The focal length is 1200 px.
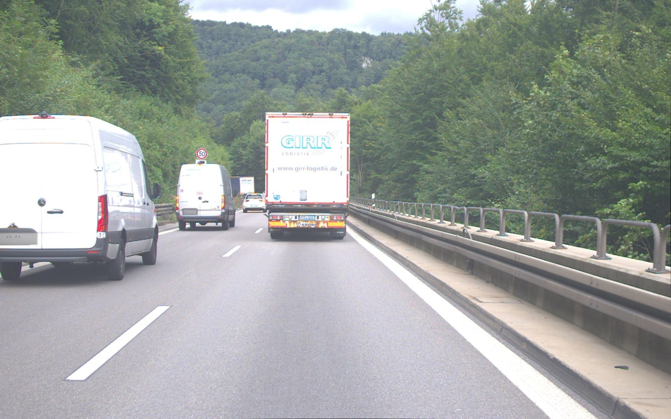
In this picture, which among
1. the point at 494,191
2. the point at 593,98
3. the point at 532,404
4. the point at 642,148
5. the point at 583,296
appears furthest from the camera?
the point at 494,191

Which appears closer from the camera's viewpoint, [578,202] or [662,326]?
[662,326]

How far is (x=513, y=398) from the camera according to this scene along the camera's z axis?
8.96 m

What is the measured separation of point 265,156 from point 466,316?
2121 cm

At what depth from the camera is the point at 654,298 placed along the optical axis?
9.33 metres

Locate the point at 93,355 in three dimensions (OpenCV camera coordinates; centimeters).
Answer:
(-221, 138, 1100)

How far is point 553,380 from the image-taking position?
388 inches

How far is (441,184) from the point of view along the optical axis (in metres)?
74.8

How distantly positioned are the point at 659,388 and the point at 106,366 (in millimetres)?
4602

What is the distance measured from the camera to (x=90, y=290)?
18199 mm

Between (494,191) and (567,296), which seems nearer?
(567,296)

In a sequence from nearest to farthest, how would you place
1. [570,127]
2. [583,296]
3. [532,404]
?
[532,404] < [583,296] < [570,127]

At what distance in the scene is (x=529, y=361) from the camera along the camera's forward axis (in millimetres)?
10856

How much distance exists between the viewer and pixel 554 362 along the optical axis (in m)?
10.3

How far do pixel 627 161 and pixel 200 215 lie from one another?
2204cm

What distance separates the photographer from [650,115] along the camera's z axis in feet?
84.5

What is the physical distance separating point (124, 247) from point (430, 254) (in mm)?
9374

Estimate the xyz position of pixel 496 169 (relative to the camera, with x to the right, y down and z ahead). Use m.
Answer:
(7.12, -1.56, 52.41)

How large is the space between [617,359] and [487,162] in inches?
1764

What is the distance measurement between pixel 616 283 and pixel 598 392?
244 cm

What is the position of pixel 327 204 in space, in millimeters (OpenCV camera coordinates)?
(-170, -31, 35454)

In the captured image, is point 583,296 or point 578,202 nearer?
point 583,296

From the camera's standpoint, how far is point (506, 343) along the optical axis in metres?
12.2
